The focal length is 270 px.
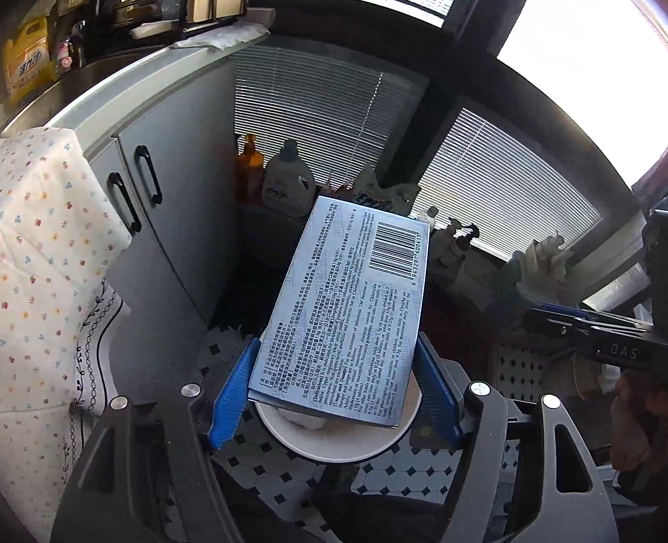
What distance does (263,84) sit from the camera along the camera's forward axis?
1.857 feet

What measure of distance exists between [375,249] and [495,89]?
2.070ft

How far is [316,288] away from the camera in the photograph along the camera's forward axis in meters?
0.115

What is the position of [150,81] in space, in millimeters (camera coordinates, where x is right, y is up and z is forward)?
(-236, 243, 211)

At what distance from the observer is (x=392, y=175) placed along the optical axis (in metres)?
0.741

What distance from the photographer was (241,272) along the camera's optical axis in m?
1.055

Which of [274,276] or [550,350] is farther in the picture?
[550,350]

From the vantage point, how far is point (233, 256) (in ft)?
3.035

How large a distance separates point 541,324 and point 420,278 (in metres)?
0.123

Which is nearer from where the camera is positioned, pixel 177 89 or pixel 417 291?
pixel 417 291

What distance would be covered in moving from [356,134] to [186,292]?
2.055 feet

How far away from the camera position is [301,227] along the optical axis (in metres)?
0.831

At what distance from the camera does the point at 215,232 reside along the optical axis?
2.280ft

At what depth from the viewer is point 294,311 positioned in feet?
0.361

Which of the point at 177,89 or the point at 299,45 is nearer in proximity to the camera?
the point at 177,89

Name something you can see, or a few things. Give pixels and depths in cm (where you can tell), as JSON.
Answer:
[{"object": "white trash bin", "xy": [334, 442], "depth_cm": 35.6}, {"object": "dotted cloth", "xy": [35, 251]}, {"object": "flat blue medicine box", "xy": [346, 312], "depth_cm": 10.8}]

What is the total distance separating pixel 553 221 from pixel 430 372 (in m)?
0.961

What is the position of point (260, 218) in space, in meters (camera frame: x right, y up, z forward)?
(-0.238, 0.171, 0.834)
